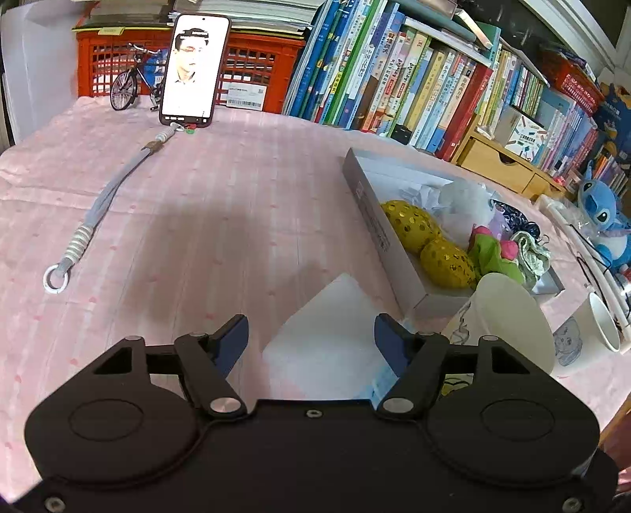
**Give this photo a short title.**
Gripper Over a Cluttered Pink Table

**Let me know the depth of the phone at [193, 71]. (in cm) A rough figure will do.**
approximately 32 centimeters

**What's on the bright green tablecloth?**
The cloth is pale pink, not green; it holds a phone, a strap, cups and an open box.

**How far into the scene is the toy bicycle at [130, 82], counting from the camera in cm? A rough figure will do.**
approximately 33 centimeters

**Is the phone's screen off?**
No, it's lit.

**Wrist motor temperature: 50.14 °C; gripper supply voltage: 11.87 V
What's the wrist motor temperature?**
The wrist motor is at 50.14 °C.

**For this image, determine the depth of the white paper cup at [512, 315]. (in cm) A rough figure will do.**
approximately 16 centimeters

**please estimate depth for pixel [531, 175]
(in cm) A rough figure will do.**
approximately 58 centimeters

